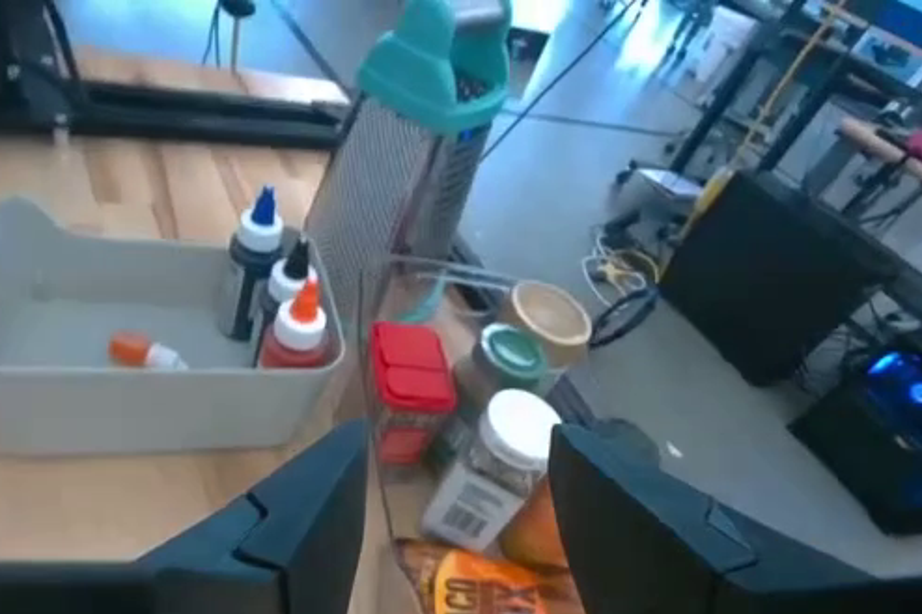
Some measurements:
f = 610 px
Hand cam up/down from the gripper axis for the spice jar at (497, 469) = down
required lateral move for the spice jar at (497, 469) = right
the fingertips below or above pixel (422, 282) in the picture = below
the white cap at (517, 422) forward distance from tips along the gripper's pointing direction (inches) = 7.5
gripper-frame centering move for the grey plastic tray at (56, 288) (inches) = left by 9.8, down by 2.1
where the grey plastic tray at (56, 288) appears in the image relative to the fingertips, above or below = above
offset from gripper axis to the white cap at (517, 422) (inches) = right by 1.7, down by 3.9
